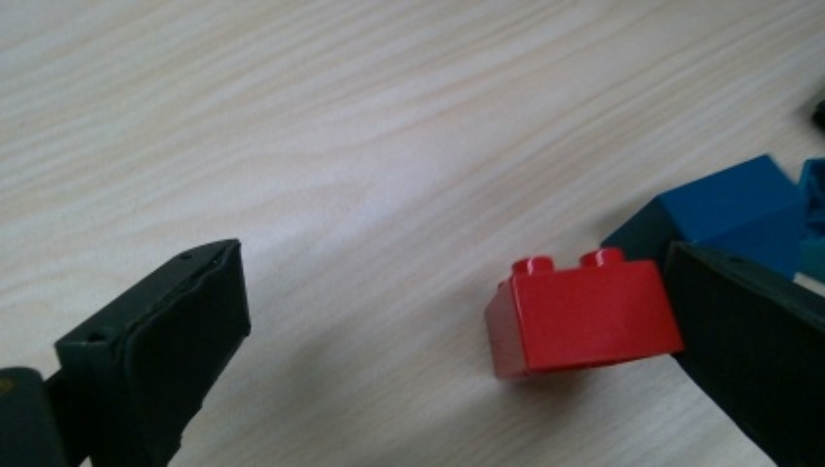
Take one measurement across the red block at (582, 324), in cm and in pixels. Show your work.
True size ~ 2.0 cm
Edge pixels: (576, 269), (588, 365)
Size in pixels = sqrt((588 - 576)**2 + (365 - 269)**2) = 97 px
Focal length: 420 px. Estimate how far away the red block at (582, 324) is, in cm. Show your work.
Depth = focal length * true size / size in pixels = 420 * 2.0 / 97 = 8.7 cm
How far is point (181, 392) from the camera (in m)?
0.069
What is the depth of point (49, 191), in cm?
13.1
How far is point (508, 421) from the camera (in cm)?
10.6
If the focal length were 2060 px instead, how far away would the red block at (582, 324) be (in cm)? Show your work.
Depth = focal length * true size / size in pixels = 2060 * 2.0 / 97 = 42.5 cm
